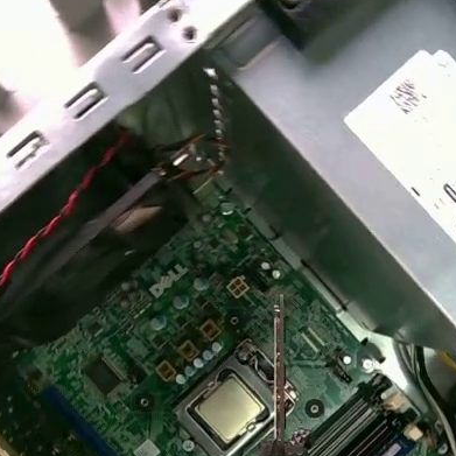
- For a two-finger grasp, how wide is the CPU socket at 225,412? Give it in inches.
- Maybe 2.2 in.
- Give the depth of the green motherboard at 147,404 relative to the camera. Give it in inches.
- The camera is 11.3 in from the green motherboard at 147,404.
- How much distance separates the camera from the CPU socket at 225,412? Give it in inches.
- Its depth is about 11.1 in.
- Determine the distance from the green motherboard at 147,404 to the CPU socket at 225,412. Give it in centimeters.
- Somewhere around 4.9 cm.
